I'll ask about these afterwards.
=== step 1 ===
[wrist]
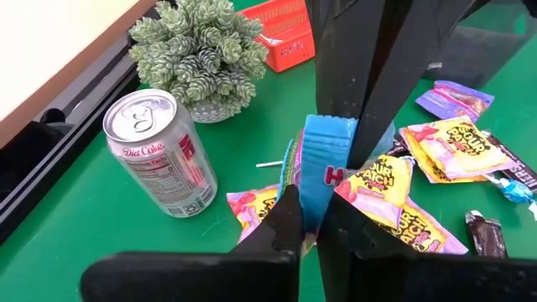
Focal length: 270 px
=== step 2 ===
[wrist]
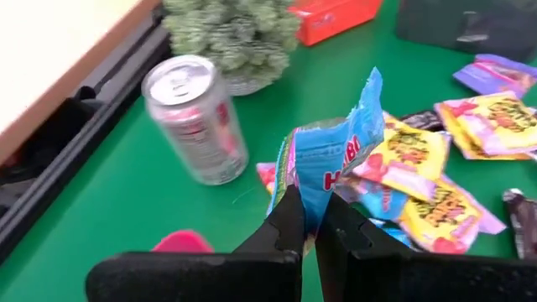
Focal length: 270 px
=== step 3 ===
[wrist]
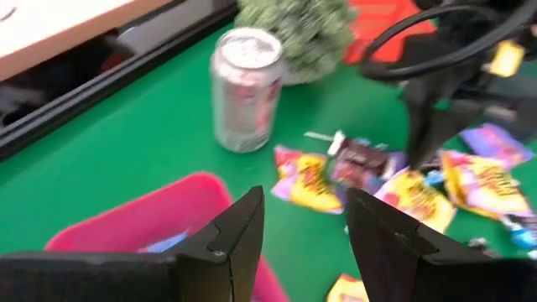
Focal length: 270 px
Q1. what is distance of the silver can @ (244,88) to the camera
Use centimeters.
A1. 23.1 centimeters.

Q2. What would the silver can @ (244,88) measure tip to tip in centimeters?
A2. 12.8 centimeters.

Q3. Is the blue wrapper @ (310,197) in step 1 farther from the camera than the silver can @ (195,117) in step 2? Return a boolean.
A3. False

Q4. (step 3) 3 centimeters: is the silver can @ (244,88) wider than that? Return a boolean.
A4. True

